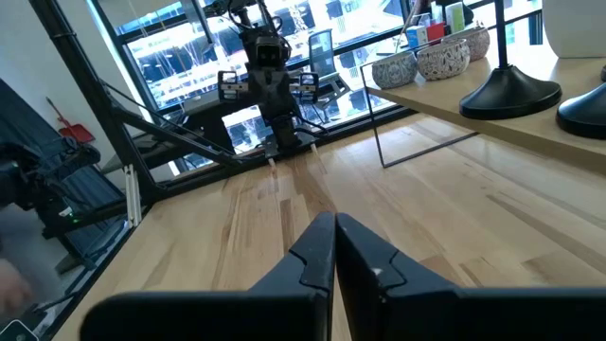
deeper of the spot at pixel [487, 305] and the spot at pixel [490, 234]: The spot at pixel [490, 234]
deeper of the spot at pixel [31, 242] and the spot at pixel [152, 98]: The spot at pixel [152, 98]
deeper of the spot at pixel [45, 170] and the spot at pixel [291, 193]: The spot at pixel [45, 170]
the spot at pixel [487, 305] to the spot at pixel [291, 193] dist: 0.550 m
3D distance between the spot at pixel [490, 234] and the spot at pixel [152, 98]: 4.144 m
